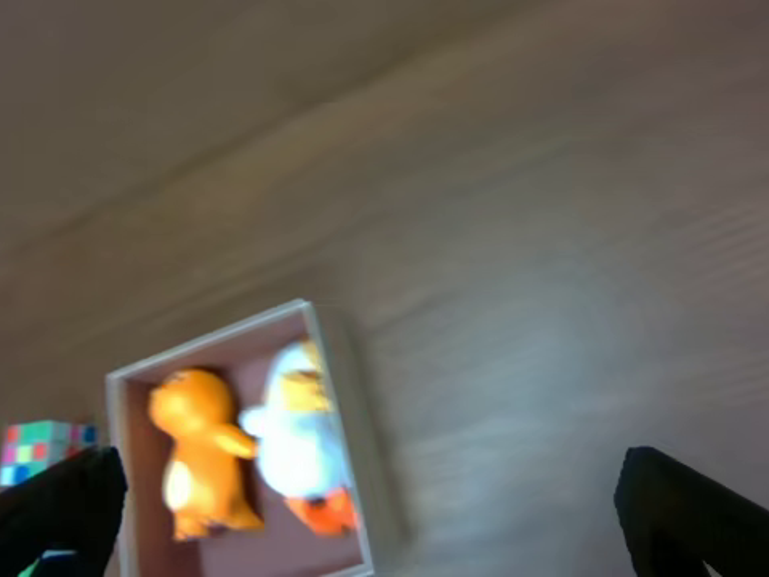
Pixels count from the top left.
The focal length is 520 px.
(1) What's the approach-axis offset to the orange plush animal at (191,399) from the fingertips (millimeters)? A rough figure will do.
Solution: 293 mm or so.
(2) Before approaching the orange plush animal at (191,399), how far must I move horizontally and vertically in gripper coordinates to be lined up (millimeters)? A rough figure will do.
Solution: It's 149 mm left and 203 mm down in the gripper's frame.
